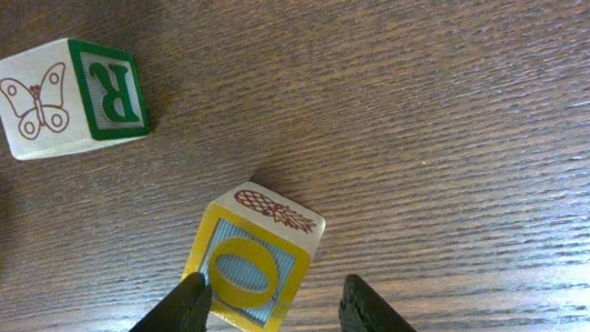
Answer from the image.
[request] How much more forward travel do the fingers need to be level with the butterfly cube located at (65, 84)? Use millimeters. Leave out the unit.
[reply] 28
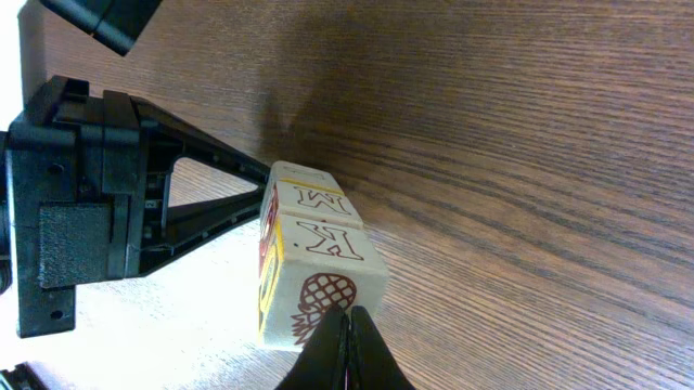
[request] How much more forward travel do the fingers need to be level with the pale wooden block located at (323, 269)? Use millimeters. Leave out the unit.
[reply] 6
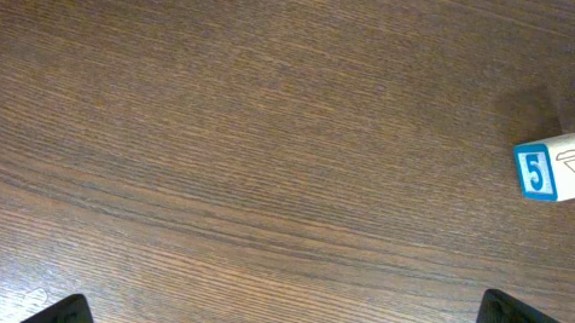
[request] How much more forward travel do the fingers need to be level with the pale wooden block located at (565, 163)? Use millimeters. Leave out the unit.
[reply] 106
